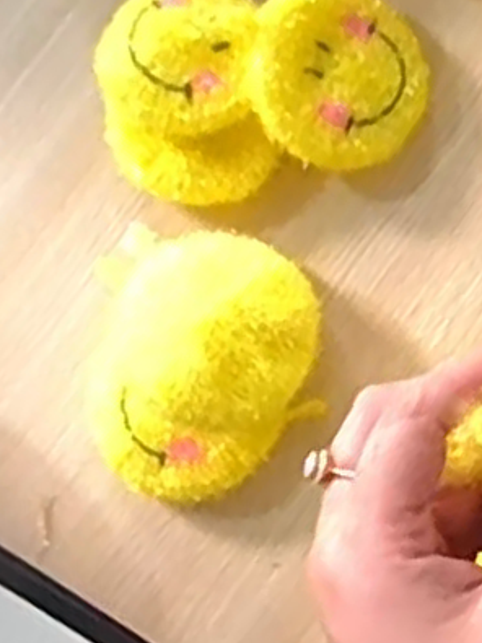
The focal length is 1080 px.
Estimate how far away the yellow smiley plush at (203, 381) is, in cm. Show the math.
Opposite edges: (199, 230), (199, 503)
Physical size ≈ 15.9 cm
Size in the image = 503 − 230 = 273 px
Distance from the camera = focal length × physical size / size in the image = 1080 × 15.9 / 273 = 62.9 cm
